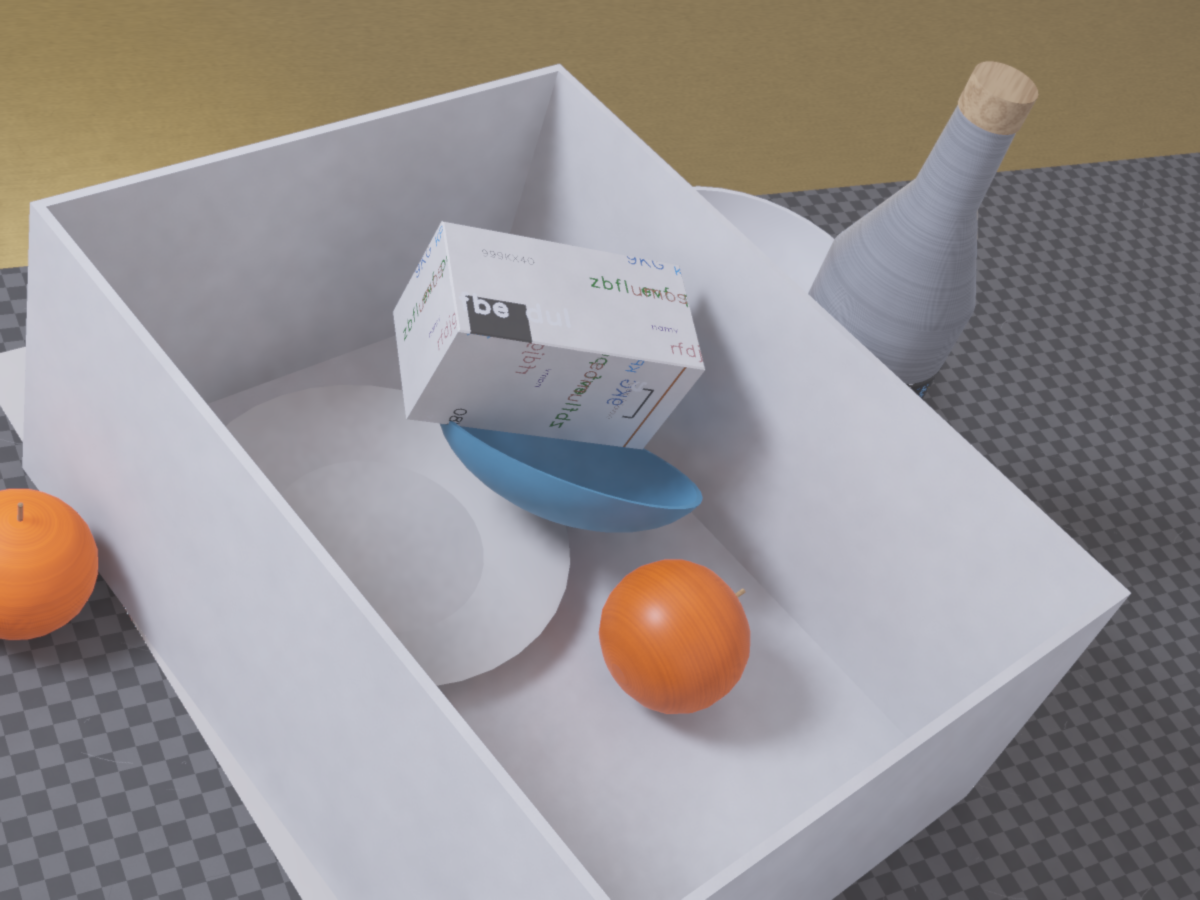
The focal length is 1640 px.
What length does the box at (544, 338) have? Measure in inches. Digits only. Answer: 6.0
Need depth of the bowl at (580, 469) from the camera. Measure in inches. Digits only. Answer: 34.8
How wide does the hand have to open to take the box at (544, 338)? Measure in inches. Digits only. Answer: 3.7
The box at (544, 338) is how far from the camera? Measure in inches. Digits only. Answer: 29.6
